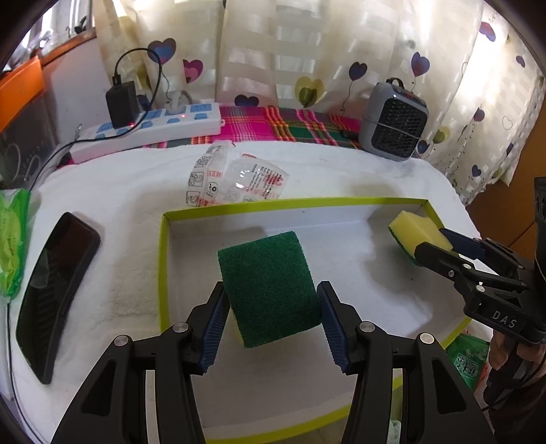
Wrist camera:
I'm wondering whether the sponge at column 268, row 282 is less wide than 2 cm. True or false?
false
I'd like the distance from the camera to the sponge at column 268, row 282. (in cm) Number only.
10.4
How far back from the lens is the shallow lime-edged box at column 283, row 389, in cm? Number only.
11.0
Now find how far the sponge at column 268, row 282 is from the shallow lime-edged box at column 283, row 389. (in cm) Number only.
7.8
